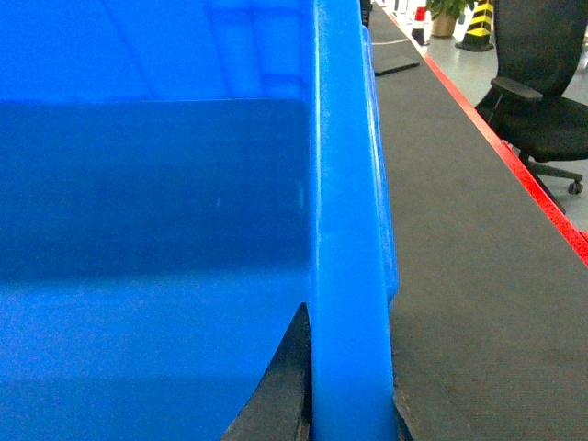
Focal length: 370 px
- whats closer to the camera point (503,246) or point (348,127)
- Point (348,127).
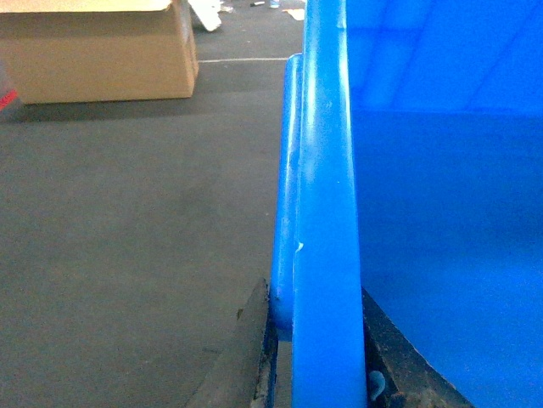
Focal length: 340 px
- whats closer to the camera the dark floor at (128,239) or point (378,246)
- Point (378,246).
